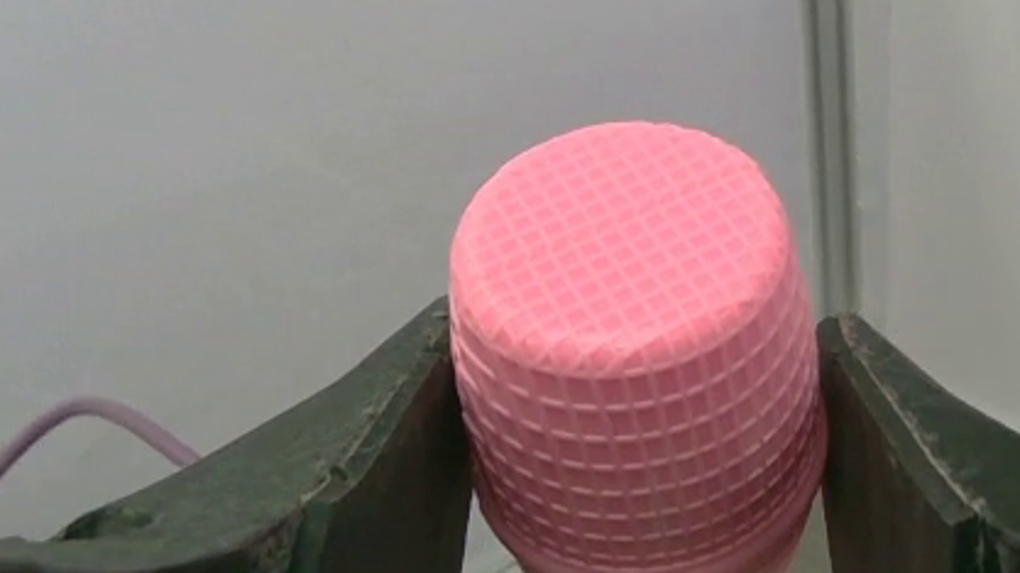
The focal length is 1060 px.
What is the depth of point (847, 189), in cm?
94.8
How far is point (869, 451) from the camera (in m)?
0.113
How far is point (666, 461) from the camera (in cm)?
11.0
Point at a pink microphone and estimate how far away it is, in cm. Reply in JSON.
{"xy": [634, 356], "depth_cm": 10.4}
